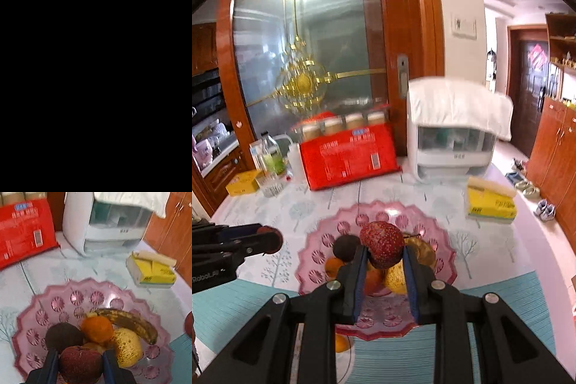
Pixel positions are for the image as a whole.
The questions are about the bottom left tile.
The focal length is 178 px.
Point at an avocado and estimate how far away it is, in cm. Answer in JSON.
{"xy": [63, 335], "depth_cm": 27.8}
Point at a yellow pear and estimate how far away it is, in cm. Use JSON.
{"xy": [127, 347], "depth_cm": 28.1}
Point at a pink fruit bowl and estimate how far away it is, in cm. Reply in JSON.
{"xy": [38, 317], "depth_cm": 31.0}
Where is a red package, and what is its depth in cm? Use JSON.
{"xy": [4, 242], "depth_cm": 38.3}
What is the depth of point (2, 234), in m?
0.369
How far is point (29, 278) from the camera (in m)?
0.434
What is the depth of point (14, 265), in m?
0.454
